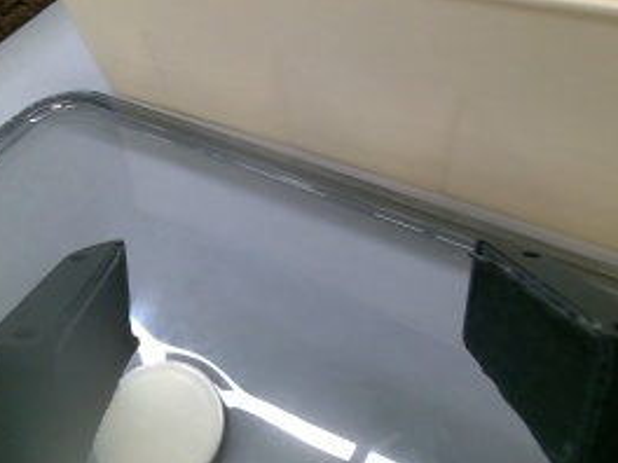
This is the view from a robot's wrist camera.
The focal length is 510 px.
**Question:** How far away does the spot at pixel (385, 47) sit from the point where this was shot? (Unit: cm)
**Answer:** 13.8 cm.

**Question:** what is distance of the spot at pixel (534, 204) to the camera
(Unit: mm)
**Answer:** 157 mm.

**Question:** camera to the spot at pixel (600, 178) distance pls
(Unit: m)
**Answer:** 0.139 m.

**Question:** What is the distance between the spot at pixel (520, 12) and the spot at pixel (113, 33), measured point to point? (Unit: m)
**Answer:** 0.143 m.

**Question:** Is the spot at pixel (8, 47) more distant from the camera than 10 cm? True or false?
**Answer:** True.

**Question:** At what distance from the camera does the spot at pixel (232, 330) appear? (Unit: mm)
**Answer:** 152 mm.

